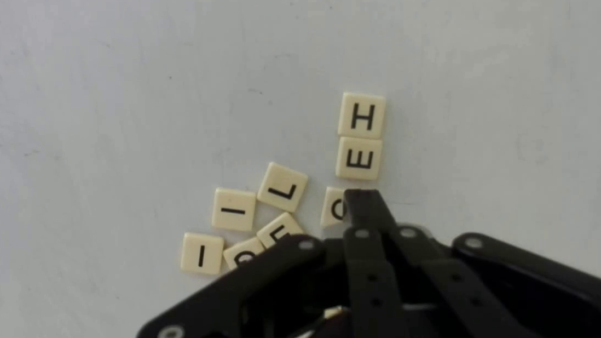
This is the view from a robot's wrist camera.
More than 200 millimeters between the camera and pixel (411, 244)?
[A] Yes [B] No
B
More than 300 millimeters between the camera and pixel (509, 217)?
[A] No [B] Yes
A
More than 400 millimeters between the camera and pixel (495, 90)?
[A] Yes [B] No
B
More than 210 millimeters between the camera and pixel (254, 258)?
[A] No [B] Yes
A
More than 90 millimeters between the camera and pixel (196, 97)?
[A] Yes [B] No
A
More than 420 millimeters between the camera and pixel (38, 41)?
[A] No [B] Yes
A
